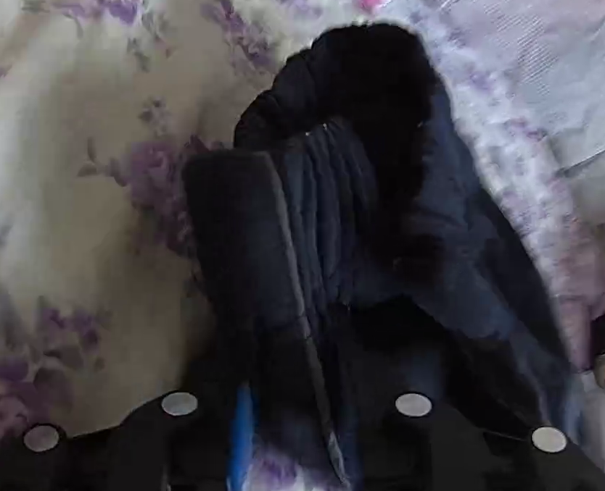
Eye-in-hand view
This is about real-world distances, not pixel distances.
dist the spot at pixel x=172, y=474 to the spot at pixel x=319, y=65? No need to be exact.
5 inches

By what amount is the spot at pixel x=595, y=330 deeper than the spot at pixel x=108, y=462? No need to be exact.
36 inches

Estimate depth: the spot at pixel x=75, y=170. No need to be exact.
4 inches

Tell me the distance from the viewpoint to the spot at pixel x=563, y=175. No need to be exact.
35 inches

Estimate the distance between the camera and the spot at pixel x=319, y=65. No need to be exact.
6 inches

